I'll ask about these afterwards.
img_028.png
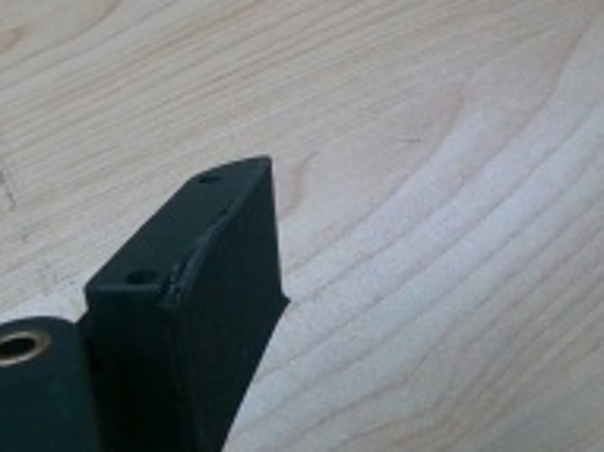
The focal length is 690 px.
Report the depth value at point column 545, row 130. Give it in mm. 180 mm
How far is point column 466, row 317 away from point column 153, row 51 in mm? 127 mm
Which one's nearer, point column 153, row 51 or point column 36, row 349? Point column 36, row 349
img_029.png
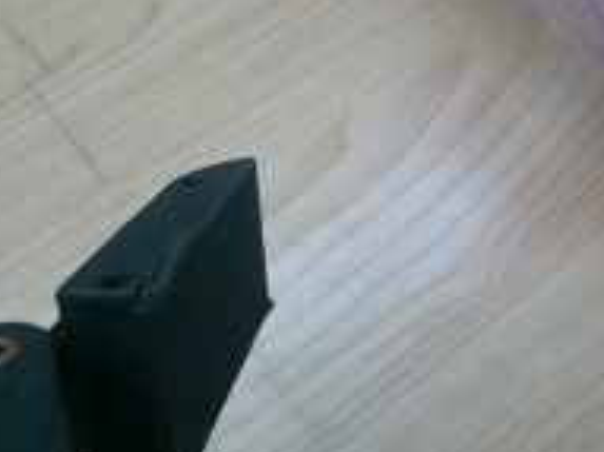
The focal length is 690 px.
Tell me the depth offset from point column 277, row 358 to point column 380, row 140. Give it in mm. 32 mm
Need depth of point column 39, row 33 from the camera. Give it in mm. 272 mm
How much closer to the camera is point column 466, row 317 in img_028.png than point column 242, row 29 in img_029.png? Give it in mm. 98 mm
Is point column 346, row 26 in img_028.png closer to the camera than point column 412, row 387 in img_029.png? No
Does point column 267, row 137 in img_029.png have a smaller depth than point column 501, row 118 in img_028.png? No
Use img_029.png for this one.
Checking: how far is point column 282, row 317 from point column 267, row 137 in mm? 64 mm
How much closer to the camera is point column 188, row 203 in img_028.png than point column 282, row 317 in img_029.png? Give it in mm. 94 mm
